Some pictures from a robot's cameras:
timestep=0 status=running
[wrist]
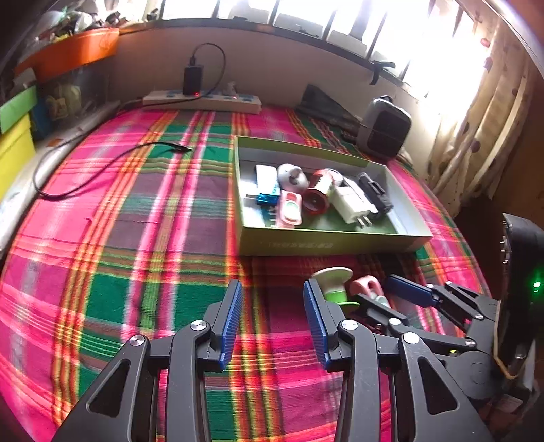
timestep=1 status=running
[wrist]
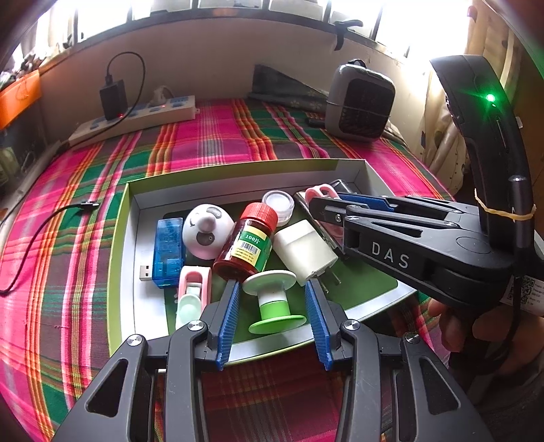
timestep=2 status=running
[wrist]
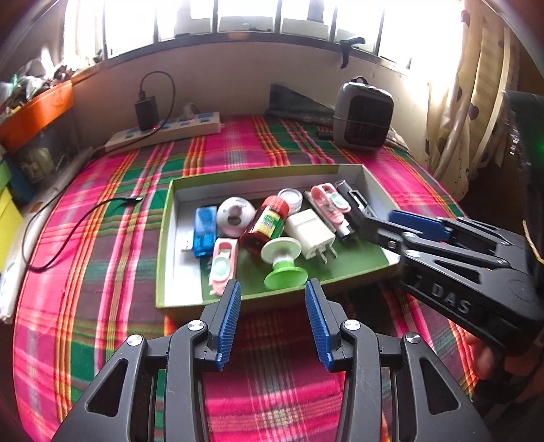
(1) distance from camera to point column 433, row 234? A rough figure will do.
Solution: 0.13 m
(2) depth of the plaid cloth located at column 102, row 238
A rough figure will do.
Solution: 0.19 m
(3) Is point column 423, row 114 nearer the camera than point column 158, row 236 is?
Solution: No
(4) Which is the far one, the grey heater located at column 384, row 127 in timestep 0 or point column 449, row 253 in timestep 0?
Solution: The grey heater located at column 384, row 127 in timestep 0
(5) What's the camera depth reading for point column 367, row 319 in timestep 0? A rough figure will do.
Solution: 0.14 m
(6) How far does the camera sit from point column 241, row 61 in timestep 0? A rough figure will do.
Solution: 0.38 m
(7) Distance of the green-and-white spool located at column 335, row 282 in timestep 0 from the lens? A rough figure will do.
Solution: 0.15 m
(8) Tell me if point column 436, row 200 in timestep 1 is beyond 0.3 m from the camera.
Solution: No
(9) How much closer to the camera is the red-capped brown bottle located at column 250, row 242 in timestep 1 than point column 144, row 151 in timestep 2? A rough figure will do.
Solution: 0.20 m
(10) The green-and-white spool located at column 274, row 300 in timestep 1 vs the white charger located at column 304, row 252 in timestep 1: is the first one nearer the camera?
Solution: Yes
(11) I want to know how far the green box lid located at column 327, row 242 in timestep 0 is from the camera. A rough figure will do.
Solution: 0.17 m
